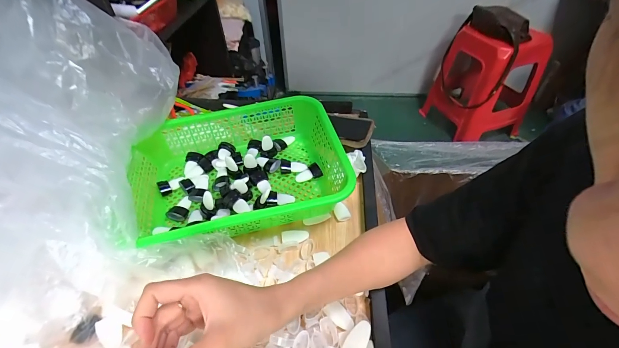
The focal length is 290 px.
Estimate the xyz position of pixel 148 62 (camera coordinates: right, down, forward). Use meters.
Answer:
(-0.273, -0.190, 0.494)

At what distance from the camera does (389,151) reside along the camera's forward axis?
0.71m

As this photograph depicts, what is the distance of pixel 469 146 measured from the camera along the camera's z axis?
0.72 metres

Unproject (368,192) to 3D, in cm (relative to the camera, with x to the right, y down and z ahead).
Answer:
(10.3, 3.2, 50.9)

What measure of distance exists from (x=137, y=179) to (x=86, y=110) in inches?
5.75

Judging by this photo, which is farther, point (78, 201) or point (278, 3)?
point (278, 3)

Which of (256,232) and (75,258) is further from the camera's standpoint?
(256,232)

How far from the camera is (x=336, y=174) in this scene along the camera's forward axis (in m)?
0.49

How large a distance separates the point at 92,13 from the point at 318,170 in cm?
43.2

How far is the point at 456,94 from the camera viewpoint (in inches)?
73.00

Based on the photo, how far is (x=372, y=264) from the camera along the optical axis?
34.4 centimetres

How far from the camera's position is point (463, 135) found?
1529 mm

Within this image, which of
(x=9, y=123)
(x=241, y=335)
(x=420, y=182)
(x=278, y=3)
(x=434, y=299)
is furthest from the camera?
(x=278, y=3)

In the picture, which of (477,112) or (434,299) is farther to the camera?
(477,112)

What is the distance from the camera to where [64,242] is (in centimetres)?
34.8

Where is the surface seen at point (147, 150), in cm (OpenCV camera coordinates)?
(-30.2, -4.4, 54.3)

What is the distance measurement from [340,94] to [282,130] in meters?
1.55

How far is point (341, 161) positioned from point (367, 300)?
0.687ft

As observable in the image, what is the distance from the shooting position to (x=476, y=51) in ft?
4.28

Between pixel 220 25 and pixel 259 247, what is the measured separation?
132.0cm

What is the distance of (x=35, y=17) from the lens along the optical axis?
1.264 ft

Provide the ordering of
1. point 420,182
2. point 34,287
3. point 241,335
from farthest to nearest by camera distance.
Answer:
point 420,182 → point 34,287 → point 241,335

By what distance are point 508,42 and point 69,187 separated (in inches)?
65.93
